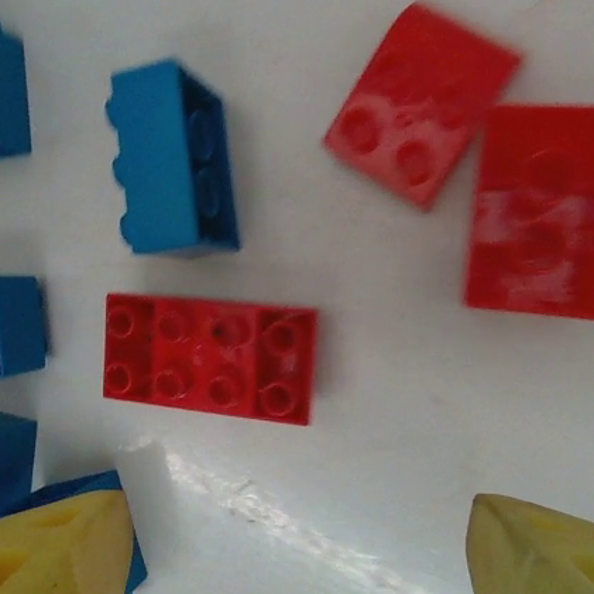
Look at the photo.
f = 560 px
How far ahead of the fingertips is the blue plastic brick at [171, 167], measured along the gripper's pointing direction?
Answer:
7.4 cm
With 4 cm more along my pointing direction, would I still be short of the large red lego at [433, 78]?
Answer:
Yes
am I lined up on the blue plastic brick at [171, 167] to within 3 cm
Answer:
No
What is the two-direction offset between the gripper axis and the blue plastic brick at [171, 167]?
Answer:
3.3 cm left, 4.4 cm up
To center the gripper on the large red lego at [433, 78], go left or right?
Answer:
Right
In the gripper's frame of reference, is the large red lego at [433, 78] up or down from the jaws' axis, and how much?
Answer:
6.5 cm up
